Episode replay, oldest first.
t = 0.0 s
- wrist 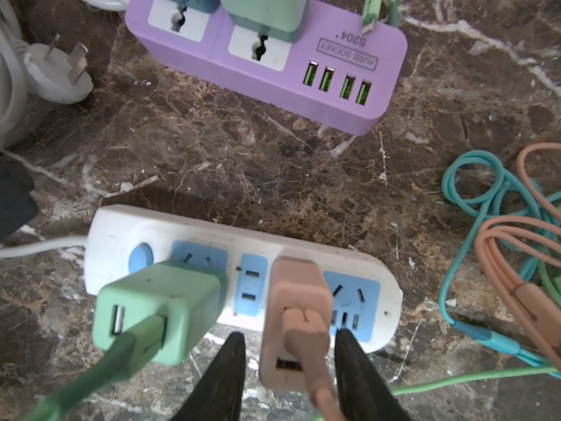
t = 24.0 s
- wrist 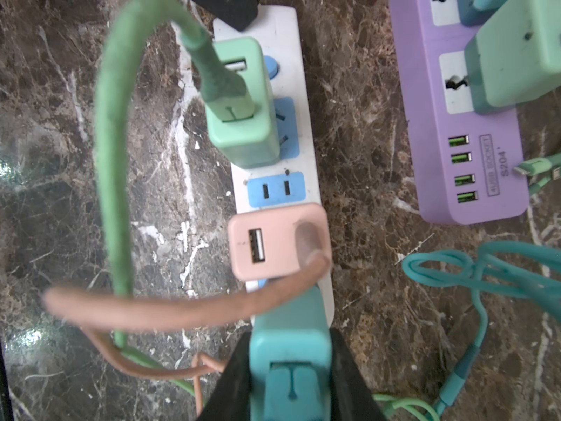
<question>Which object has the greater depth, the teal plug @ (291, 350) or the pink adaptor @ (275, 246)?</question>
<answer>the pink adaptor</answer>
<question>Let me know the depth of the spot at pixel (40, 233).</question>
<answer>~17.5 centimetres</answer>
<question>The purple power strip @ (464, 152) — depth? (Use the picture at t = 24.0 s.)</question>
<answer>~13.3 centimetres</answer>
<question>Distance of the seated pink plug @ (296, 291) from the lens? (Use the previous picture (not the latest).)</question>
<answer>~9.0 centimetres</answer>
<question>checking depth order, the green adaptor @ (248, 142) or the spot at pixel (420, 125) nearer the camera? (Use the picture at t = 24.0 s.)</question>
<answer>the green adaptor @ (248, 142)</answer>
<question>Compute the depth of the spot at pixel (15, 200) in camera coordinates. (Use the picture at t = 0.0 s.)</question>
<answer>~10.7 centimetres</answer>
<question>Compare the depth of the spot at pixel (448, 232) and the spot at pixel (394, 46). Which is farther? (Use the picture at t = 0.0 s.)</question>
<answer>the spot at pixel (448, 232)</answer>
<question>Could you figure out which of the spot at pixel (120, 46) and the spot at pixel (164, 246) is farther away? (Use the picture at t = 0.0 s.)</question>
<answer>the spot at pixel (120, 46)</answer>
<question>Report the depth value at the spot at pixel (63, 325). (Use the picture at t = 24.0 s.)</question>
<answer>~17.4 centimetres</answer>
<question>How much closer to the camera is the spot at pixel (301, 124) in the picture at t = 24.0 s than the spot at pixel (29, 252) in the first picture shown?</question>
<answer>3.6 centimetres</answer>
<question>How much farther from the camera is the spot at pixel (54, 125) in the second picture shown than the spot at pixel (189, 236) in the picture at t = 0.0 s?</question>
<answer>3.3 centimetres</answer>
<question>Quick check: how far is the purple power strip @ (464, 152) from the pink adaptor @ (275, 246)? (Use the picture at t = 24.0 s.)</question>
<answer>~12.5 centimetres</answer>
